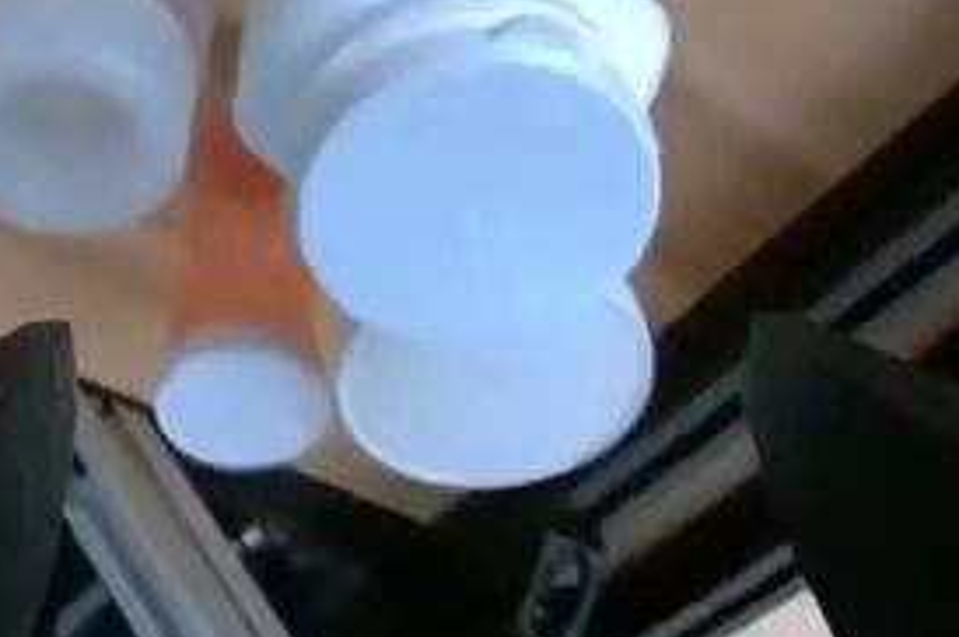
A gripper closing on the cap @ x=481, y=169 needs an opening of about 3.9 centimetres.
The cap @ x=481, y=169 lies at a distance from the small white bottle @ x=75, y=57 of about 5.6 centimetres.
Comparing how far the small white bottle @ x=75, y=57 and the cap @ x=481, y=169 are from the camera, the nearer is the cap.
